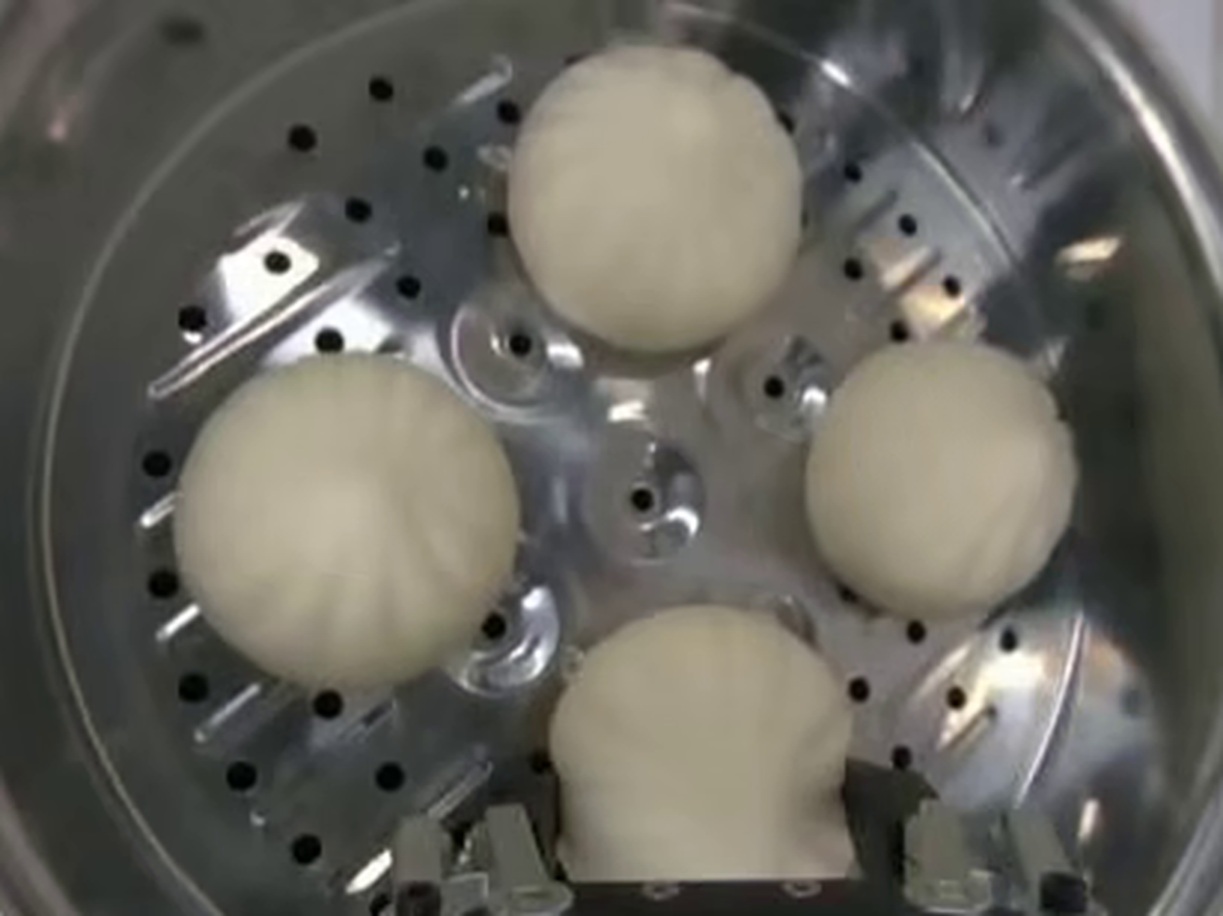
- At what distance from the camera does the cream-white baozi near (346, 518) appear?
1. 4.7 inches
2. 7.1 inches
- 2
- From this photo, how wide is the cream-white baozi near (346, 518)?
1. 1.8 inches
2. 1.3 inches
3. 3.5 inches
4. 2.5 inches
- 4
